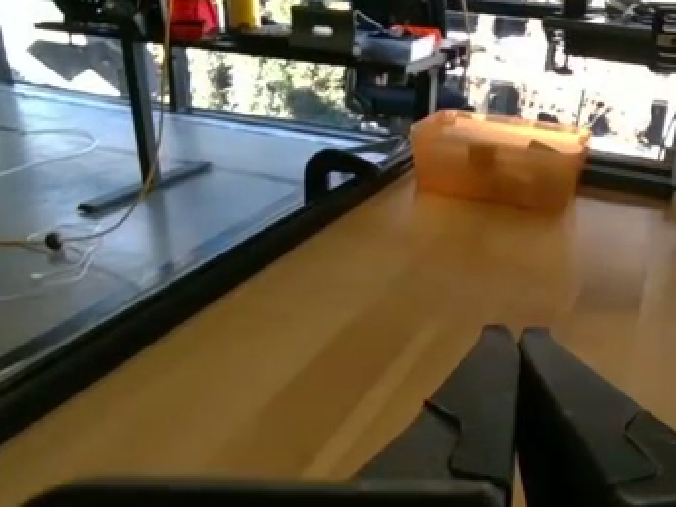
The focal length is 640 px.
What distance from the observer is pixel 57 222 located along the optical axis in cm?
282.1

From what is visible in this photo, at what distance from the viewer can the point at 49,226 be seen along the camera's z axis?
277.6 cm

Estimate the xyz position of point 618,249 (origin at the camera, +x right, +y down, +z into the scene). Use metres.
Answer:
(0.264, -0.004, 0.563)

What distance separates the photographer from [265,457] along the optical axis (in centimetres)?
32.8

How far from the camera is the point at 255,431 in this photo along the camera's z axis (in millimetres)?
347

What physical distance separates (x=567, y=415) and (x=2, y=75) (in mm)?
5673

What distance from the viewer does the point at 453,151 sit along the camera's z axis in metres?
0.662

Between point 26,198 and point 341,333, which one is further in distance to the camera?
point 26,198

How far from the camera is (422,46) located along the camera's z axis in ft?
7.246

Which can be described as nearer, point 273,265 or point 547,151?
point 273,265

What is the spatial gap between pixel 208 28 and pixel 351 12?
0.611 metres

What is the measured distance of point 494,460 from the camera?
0.199ft

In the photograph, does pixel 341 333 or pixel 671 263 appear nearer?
pixel 341 333

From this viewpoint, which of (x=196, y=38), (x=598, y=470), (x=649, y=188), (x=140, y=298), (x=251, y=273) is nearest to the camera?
(x=598, y=470)

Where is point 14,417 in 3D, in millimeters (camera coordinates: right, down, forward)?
(-161, 84, 357)

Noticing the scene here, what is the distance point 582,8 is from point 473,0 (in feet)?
6.899

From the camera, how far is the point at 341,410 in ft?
1.181

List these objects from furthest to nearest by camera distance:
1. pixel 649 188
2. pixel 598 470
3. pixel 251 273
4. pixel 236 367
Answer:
pixel 649 188, pixel 251 273, pixel 236 367, pixel 598 470

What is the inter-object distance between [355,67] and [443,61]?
43.5 centimetres

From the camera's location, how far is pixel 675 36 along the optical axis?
1.757 feet

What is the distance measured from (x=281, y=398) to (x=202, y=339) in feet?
0.281

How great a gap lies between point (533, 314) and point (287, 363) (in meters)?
0.184

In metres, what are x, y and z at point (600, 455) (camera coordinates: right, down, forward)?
(0.026, 0.020, 0.059)
